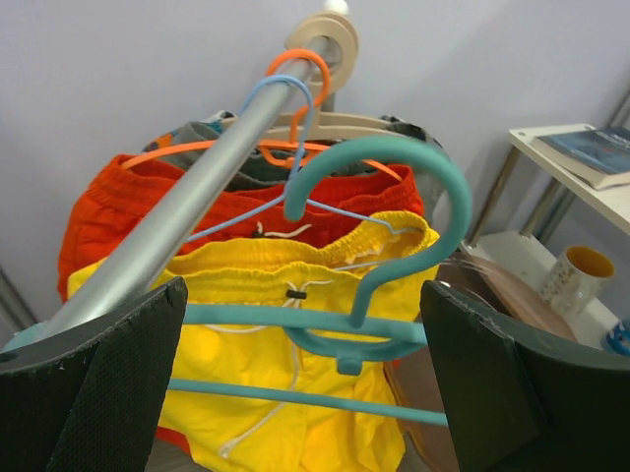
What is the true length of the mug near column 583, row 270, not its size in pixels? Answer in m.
Around 0.131 meters long.
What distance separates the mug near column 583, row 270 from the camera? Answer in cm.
It's 71.8 centimeters away.
